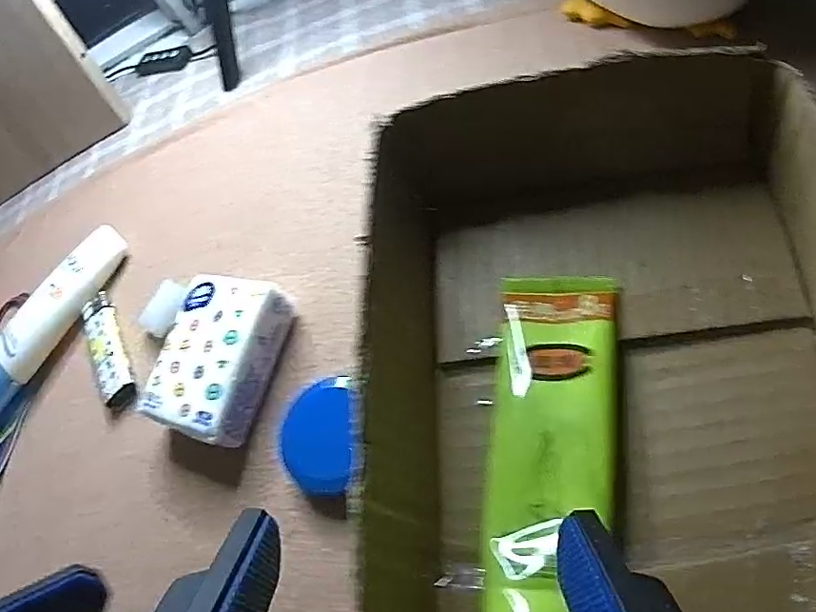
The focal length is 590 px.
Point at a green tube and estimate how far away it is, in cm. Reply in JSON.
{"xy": [547, 482], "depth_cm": 19.0}
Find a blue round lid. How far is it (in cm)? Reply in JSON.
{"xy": [320, 436], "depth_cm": 23.7}
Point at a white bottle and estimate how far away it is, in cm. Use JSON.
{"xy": [57, 306], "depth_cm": 32.2}
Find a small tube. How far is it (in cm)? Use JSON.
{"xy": [106, 358], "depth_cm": 30.8}
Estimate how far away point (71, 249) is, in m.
0.38
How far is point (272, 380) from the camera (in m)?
0.27
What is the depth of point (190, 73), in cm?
42.4
